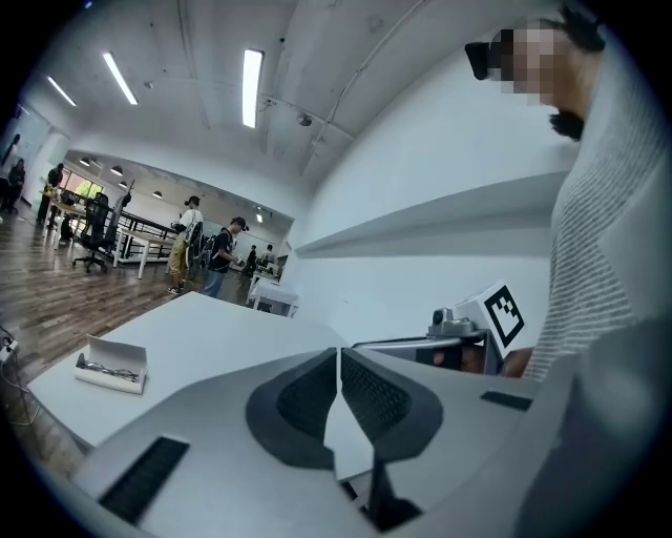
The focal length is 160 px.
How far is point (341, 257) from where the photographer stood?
1.394 m

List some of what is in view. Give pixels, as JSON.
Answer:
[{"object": "glasses", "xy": [108, 368]}]

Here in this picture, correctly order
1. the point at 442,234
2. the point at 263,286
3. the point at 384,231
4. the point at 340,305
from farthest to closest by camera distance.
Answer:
the point at 263,286, the point at 340,305, the point at 384,231, the point at 442,234

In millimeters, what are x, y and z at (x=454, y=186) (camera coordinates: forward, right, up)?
(415, 385, 273)

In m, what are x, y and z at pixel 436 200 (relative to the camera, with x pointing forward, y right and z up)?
(0.481, 0.351, 0.245)

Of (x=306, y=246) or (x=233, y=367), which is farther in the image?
(x=306, y=246)

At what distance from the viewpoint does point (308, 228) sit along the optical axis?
241.3 centimetres

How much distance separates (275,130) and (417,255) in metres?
3.088

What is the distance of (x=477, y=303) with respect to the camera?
0.418 ft

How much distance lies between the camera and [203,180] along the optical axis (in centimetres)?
231.4

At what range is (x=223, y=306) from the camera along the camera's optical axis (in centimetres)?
81.2

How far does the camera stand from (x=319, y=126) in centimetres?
187.7

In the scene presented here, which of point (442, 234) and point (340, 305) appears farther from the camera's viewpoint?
point (340, 305)

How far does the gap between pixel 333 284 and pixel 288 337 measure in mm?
704

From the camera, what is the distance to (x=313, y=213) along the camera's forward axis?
2416mm

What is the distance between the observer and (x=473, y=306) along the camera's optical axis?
0.437ft

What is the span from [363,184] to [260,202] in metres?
2.523

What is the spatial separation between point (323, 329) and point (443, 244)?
0.891 metres
